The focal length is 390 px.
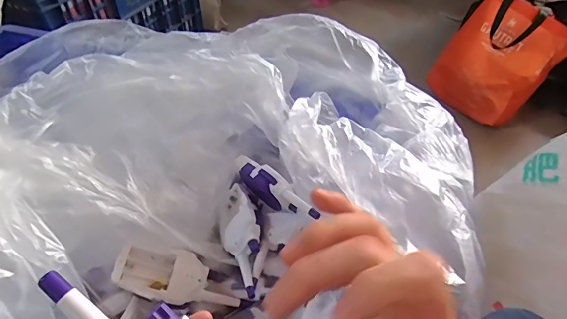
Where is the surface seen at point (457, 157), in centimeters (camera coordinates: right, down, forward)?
(22.1, -0.3, 49.7)

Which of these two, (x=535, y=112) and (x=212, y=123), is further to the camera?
(x=535, y=112)

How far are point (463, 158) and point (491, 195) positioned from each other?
0.331ft

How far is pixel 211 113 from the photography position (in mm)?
530

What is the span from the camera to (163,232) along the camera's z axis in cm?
47.5

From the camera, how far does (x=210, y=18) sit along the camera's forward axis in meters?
1.631

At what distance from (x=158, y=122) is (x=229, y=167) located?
0.378 ft

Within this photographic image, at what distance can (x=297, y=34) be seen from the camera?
57.7 centimetres

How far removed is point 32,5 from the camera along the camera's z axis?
0.939m

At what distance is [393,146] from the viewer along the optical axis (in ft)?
1.500

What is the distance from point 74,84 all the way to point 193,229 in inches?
8.71

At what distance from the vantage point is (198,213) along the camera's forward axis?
51.8 centimetres

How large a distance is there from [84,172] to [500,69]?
1127mm

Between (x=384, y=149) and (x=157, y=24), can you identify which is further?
(x=157, y=24)

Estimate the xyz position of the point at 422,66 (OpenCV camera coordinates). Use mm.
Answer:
(605, -404, 1706)

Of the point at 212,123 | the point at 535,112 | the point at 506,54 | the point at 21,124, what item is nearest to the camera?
the point at 21,124

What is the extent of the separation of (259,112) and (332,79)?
0.143 meters

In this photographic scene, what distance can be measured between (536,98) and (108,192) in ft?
4.383

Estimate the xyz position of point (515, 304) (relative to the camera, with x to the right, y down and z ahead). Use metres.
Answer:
(0.334, 0.209, 0.564)

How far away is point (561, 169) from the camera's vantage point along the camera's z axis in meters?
0.487

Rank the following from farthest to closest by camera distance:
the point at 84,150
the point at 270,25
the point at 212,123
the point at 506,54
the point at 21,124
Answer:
the point at 506,54 > the point at 270,25 > the point at 212,123 > the point at 84,150 > the point at 21,124

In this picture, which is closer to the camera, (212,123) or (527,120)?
(212,123)

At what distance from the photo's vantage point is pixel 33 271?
0.341 metres
